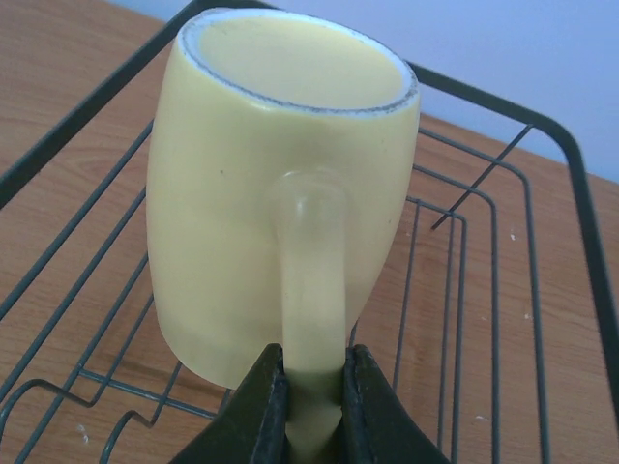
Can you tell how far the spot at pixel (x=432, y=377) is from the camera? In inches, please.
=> Roughly 10.0 inches from the viewpoint.
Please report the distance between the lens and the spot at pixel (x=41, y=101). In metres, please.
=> The depth is 0.293 metres.
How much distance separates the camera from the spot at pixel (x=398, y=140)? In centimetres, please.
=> Roughly 8.6 centimetres from the viewpoint.
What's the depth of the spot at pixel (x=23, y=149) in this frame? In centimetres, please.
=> That's 26.8 centimetres.
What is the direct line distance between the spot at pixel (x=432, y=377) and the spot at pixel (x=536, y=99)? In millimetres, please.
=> About 304 millimetres apart.
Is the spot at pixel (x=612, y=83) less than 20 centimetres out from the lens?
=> no
